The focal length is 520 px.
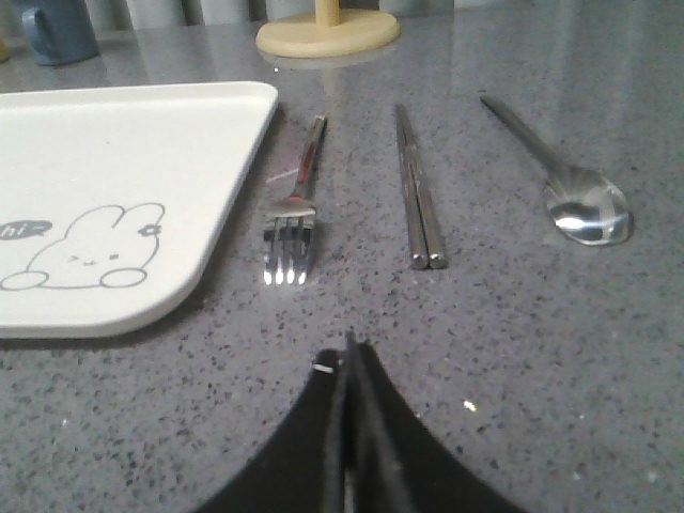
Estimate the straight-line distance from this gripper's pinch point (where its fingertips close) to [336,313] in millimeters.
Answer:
90

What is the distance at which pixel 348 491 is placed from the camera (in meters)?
0.102

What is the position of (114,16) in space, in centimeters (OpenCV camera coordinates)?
(-28.1, -28.5, 66.6)

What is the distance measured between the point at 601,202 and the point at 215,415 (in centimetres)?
19.2

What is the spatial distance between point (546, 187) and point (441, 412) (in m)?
0.149

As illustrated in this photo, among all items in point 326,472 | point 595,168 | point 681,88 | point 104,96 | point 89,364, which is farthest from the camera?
point 104,96

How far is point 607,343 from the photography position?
18.3 centimetres

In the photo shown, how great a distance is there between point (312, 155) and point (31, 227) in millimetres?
156

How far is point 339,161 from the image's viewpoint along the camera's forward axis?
31.6 centimetres

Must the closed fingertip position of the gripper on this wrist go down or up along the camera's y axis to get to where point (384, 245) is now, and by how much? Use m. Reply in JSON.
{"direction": "up", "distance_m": 0.031}

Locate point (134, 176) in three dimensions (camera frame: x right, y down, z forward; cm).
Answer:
(-12.2, -4.0, 31.5)

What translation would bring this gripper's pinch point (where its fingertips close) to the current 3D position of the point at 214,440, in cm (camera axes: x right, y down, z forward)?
(-4.1, 2.9, 4.7)

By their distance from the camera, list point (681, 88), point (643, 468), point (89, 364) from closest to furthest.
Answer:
point (643, 468), point (89, 364), point (681, 88)

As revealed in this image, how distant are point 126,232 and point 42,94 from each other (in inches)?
9.19

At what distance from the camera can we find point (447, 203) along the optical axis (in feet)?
0.877

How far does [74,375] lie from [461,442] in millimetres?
136

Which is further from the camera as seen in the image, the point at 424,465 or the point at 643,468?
the point at 643,468

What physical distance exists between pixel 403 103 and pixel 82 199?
0.738 feet

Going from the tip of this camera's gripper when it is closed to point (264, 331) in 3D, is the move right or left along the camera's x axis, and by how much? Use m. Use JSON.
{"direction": "left", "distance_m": 0.031}

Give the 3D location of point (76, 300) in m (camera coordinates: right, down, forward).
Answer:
(-0.110, 0.024, 0.223)

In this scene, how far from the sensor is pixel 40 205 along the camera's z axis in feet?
0.966

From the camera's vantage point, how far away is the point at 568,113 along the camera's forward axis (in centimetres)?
34.4

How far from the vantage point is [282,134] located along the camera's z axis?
35.7 cm

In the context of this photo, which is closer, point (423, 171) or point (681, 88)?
point (423, 171)

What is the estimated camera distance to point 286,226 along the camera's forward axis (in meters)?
0.242

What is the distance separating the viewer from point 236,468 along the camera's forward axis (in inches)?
6.13

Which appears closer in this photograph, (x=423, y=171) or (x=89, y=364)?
(x=89, y=364)
